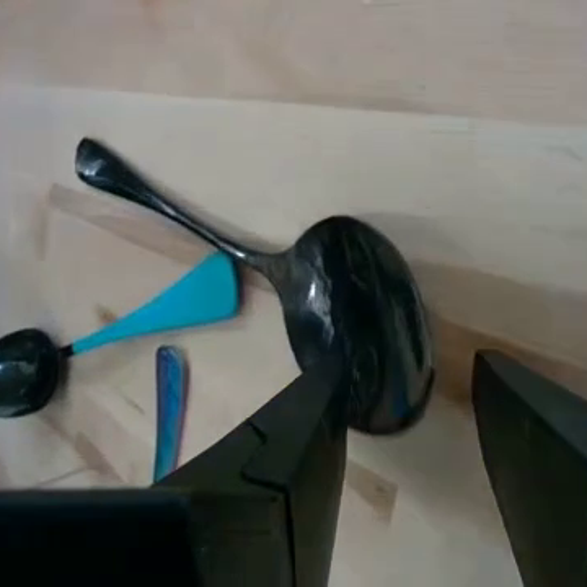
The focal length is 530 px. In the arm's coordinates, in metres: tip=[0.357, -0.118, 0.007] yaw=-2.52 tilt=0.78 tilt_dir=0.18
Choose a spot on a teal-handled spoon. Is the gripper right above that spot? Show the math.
Teal-handled spoon: at (17, 372)
Where the gripper would land: (449, 373)
Error right in the picture: about -0.221 m
Error up in the picture: about -0.027 m
Picture right, in the arm's axes = (cos(yaw), sin(yaw)) = (cos(-2.52), sin(-2.52)) = (-0.813, -0.582)
Picture up, in the arm's axes = (-sin(yaw), cos(yaw)) = (0.582, -0.813)
Move = error right * picture right + error up * picture up = -0.221 * (-0.813, -0.582) + (-0.027) * (0.582, -0.813) = (0.164, 0.151) m
New position = tip + move = (0.357, -0.118) + (0.164, 0.151) = (0.521, 0.033) m
Distance to move = sqrt(0.164^2 + 0.151^2) = 0.223 m
Lined up (within 0.02 m)? 0.223 >= 0.02, so no
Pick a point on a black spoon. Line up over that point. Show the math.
Black spoon: at (338, 276)
Where the gripper would land: (449, 373)
Error right in the picture: about -0.025 m
Error up in the picture: about 0.022 m
Picture right, in the arm's axes = (cos(yaw), sin(yaw)) = (cos(-2.52), sin(-2.52)) = (-0.813, -0.582)
Picture up, in the arm's axes = (-sin(yaw), cos(yaw)) = (0.582, -0.813)
Move = error right * picture right + error up * picture up = -0.025 * (-0.813, -0.582) + 0.022 * (0.582, -0.813) = (0.033, -0.003) m
New position = tip + move = (0.357, -0.118) + (0.033, -0.003) = (0.390, -0.121) m
Distance to move = sqrt(0.033^2 + (-0.003)^2) = 0.033 m
Lined up already (within 0.02 m)? 0.033 >= 0.02, so no
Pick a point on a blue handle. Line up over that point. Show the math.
Blue handle: at (198, 302)
Where the gripper would land: (449, 373)
Error right in the picture: about -0.096 m
Error up in the picture: about 0.011 m
Picture right, in the arm's axes = (cos(yaw), sin(yaw)) = (cos(-2.52), sin(-2.52)) = (-0.813, -0.582)
Picture up, in the arm's axes = (-sin(yaw), cos(yaw)) = (0.582, -0.813)
Move = error right * picture right + error up * picture up = -0.096 * (-0.813, -0.582) + 0.011 * (0.582, -0.813) = (0.084, 0.047) m
New position = tip + move = (0.357, -0.118) + (0.084, 0.047) = (0.441, -0.071) m
Distance to move = sqrt(0.084^2 + 0.047^2) = 0.096 m
Lined up already (within 0.02 m)? 0.096 >= 0.02, so no
